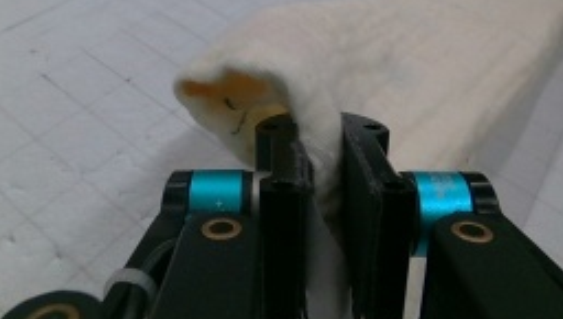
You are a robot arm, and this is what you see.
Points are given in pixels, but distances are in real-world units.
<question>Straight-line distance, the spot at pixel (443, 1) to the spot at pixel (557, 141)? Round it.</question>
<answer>roughly 0.08 m</answer>
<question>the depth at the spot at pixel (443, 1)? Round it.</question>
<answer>roughly 0.23 m</answer>
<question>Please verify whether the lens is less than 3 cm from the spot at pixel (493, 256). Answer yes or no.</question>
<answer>no</answer>
